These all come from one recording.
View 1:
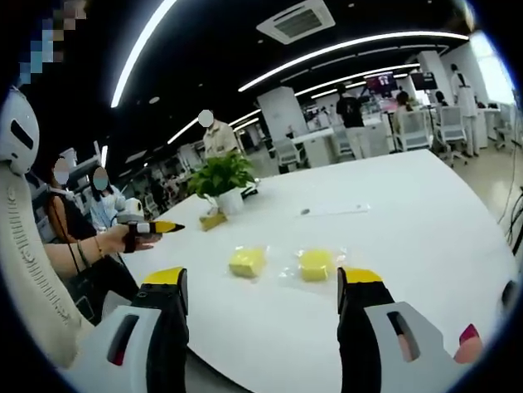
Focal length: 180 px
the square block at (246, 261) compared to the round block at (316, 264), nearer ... The round block.
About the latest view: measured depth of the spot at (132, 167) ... 4.69m.
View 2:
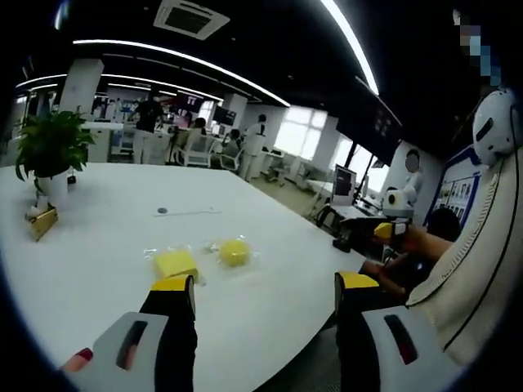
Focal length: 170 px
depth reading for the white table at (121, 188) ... 0.57m.
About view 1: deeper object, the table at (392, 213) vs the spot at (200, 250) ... The spot at (200, 250).
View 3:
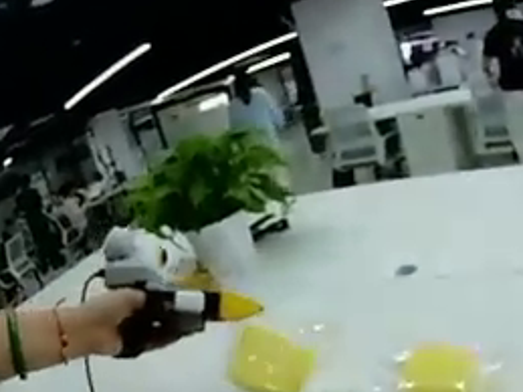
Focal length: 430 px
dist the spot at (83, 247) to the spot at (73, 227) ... 0.31m.
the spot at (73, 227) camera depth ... 5.49m.
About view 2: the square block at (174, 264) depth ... 0.32m.
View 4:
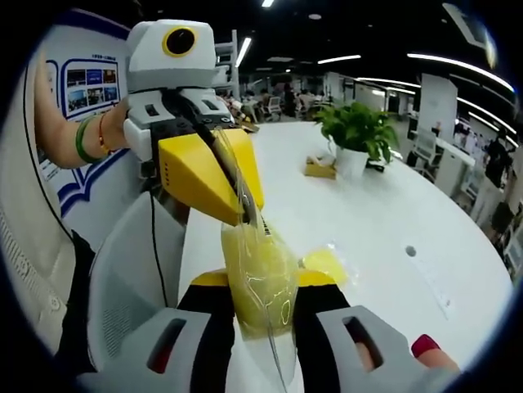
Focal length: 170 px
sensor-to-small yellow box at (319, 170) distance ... 0.68m.
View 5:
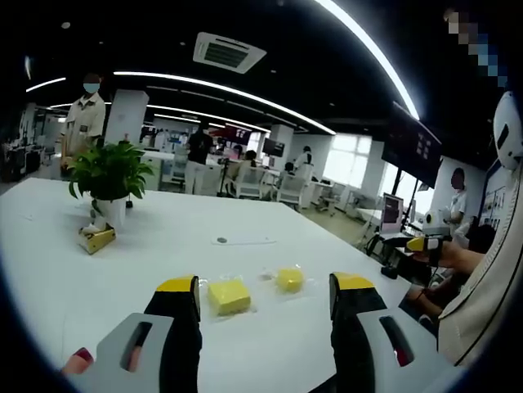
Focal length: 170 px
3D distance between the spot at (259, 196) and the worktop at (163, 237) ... 2.66m.
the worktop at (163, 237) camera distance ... 0.56m.
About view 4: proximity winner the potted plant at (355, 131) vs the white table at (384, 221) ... The white table.
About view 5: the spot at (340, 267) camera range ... 0.65m.
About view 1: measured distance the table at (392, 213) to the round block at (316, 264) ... 0.31m.
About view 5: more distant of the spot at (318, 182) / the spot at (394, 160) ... The spot at (318, 182).
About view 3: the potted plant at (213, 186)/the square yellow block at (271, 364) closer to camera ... The square yellow block.
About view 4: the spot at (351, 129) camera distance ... 0.53m.
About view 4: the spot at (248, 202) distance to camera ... 0.07m.
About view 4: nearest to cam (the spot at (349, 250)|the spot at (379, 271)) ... The spot at (379, 271).
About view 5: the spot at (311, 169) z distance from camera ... 3.84m.
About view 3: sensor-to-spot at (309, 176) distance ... 5.41m.
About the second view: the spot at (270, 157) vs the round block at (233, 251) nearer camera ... The round block at (233, 251).
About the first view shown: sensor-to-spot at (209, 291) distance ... 0.44m.
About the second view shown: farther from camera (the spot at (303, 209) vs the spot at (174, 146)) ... The spot at (303, 209).
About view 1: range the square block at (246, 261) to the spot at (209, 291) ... 0.15m.
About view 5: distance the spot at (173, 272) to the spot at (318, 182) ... 4.98m.
